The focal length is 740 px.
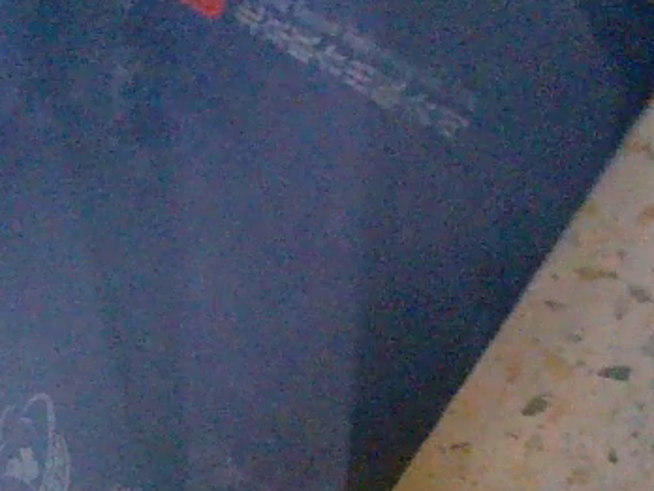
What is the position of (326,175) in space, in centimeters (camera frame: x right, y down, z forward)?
(0.0, -0.7, 7.6)

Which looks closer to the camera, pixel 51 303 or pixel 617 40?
pixel 617 40

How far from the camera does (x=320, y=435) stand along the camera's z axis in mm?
81

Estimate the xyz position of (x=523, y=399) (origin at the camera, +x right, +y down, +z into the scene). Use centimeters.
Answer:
(2.0, 1.6, 7.6)

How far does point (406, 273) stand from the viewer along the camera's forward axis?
2.94 inches

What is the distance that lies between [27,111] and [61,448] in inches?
1.72

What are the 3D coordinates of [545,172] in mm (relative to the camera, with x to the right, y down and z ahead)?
(20, -6, 70)

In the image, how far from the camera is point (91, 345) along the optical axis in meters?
0.089

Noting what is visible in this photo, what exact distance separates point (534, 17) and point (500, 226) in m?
0.018

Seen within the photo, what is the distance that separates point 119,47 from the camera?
0.081 meters

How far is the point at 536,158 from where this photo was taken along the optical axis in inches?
2.75

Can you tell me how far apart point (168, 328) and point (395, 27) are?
0.041m

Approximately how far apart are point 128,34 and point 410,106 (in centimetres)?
3.2

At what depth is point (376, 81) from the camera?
0.239 feet

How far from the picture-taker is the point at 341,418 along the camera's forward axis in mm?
80

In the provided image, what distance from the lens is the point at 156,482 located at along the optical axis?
0.089m

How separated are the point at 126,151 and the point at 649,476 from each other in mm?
64

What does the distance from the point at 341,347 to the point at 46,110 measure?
0.144 feet

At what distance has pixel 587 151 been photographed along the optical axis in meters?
0.069
